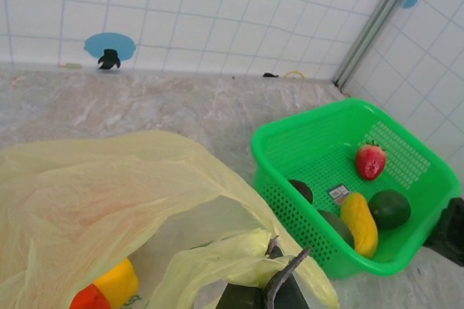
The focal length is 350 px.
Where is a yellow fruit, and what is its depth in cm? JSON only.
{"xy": [356, 215], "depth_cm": 53.2}
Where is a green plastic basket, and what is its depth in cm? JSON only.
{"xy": [308, 146], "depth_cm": 62.9}
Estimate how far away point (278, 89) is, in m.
0.820
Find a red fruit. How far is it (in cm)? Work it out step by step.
Position in the image: (369, 157)
Endpoints: (359, 171), (381, 149)
Apparent size = √((381 − 359)² + (171 − 149)²) = 31 px
Real size ≈ 6.2 cm
Distance from the camera = focal length × real size / apparent size = 350 × 6.2 / 31 = 70.0 cm
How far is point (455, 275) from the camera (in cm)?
58.3
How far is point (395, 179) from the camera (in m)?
0.698
